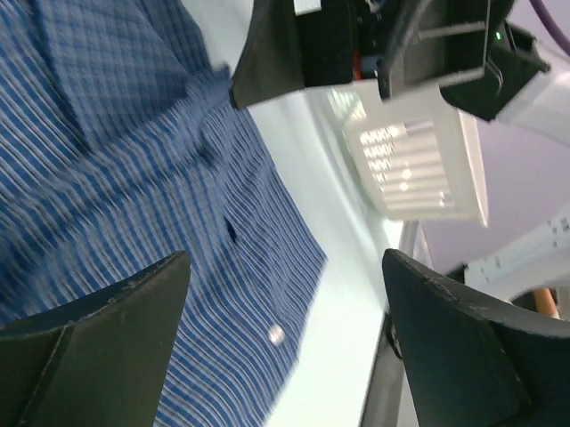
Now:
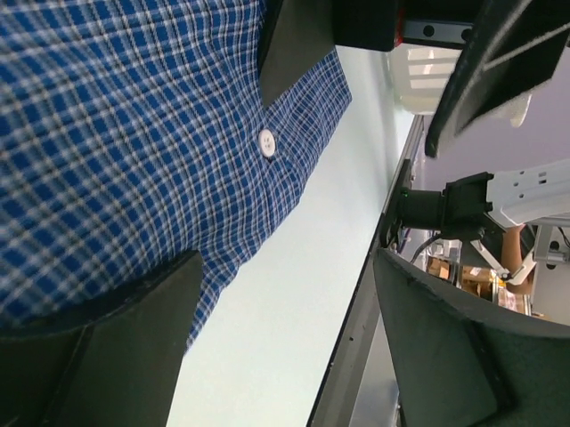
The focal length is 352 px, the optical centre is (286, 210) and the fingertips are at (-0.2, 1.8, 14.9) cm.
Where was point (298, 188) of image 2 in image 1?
[295, 349]
